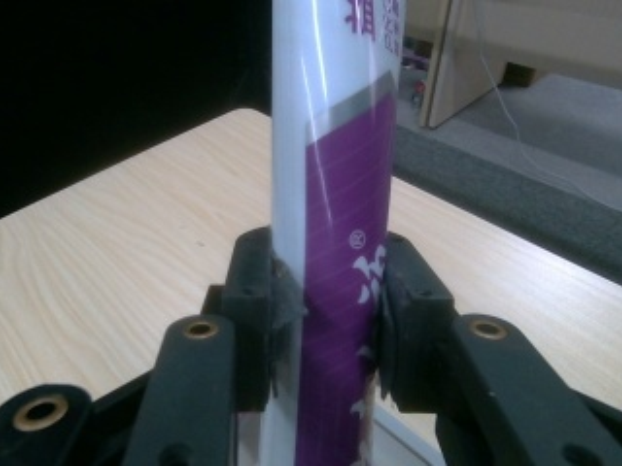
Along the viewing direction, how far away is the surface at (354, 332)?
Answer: 8 cm, roughly.
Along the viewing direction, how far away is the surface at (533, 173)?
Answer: 153 cm, roughly.
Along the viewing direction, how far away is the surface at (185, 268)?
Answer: 37 cm, roughly.
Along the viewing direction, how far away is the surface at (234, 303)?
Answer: 7 cm, roughly.
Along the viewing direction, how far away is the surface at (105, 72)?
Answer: 57 cm, roughly.
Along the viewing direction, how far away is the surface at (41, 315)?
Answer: 33 cm, roughly.
